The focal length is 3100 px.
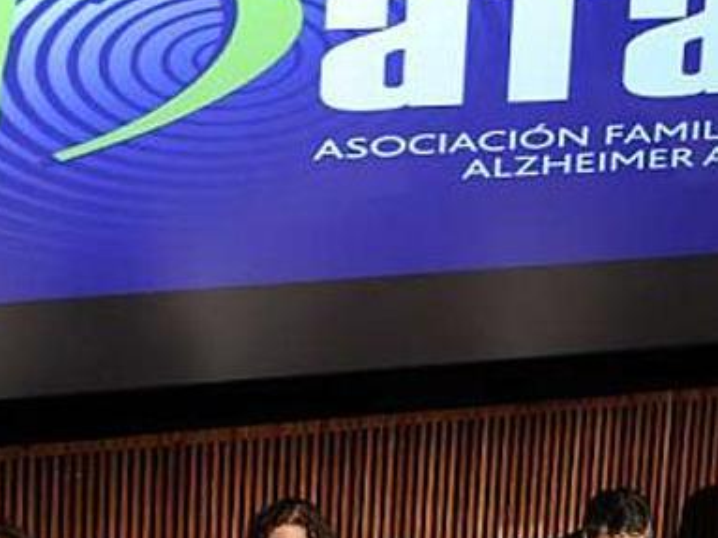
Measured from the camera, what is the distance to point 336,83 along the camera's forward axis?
6.98 metres

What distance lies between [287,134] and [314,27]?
0.25m

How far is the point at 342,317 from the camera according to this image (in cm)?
719

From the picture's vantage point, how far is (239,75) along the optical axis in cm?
689

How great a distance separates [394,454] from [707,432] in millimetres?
870

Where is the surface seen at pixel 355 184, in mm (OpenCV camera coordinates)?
(-8, -192, 7087)

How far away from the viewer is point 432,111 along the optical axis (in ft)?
23.3

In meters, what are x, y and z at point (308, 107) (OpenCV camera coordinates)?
(-0.11, -0.36, 6.98)

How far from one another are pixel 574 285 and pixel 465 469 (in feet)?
1.94

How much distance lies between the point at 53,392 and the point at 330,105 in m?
0.89

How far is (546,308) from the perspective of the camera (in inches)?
290

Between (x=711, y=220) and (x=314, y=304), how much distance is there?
3.37 ft

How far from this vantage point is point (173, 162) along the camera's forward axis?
22.7ft

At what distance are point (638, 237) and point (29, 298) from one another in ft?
4.90

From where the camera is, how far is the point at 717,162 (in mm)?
7420

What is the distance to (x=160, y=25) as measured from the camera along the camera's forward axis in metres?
6.80

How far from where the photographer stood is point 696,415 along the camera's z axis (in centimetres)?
787

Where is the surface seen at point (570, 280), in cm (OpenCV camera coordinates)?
(50, 3, 737)
